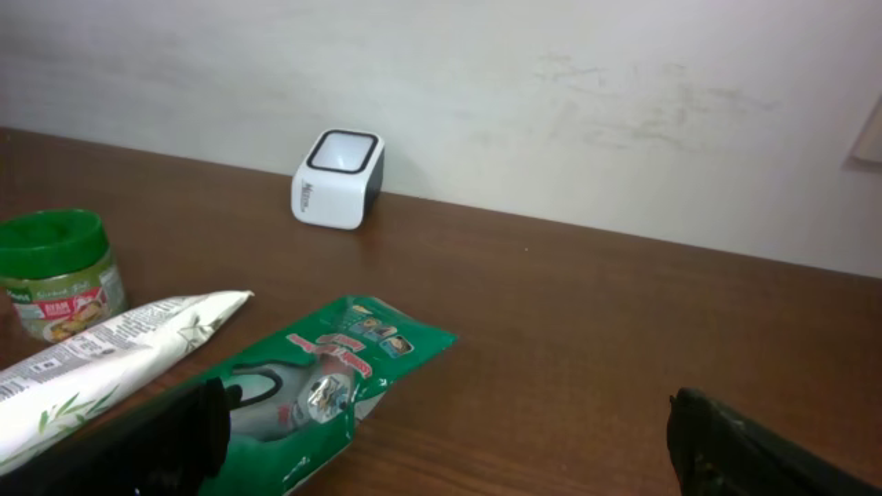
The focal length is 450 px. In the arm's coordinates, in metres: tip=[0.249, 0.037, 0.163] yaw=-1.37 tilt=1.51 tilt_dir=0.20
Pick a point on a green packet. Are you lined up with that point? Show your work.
Green packet: at (308, 380)
Where the gripper would land if lowered straight down: below the picture
Error right in the picture ≈ -0.074 m
Error up in the picture ≈ 0.147 m
Picture right, in the arm's axes = (cos(yaw), sin(yaw)) = (cos(-1.37), sin(-1.37)) = (0.199, -0.980)
Picture up, in the arm's axes = (-sin(yaw), cos(yaw)) = (0.980, 0.199)
Move = error right × picture right + error up × picture up = -0.074 × (0.199, -0.980) + 0.147 × (0.980, 0.199) = (0.129, 0.102) m
Goal = tip + move = (0.249, 0.037) + (0.129, 0.102) = (0.378, 0.139) m
Length of the move = √(0.129² + 0.102²) = 0.164 m
Lined up (within 0.02 m)? 0.164 ≥ 0.02, so no
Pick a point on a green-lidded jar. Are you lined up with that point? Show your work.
Green-lidded jar: at (59, 274)
Where the gripper would land if lowered straight down: below the picture
Error right in the picture ≈ -0.259 m
Error up in the picture ≈ 0.196 m
Picture right, in the arm's axes = (cos(yaw), sin(yaw)) = (cos(-1.37), sin(-1.37)) = (0.199, -0.980)
Picture up, in the arm's axes = (-sin(yaw), cos(yaw)) = (0.980, 0.199)
Move = error right × picture right + error up × picture up = -0.259 × (0.199, -0.980) + 0.196 × (0.980, 0.199) = (0.141, 0.293) m
Goal = tip + move = (0.249, 0.037) + (0.141, 0.293) = (0.390, 0.330) m
Length of the move = √(0.141² + 0.293²) = 0.325 m
Lined up (within 0.02 m)? 0.325 ≥ 0.02, so no
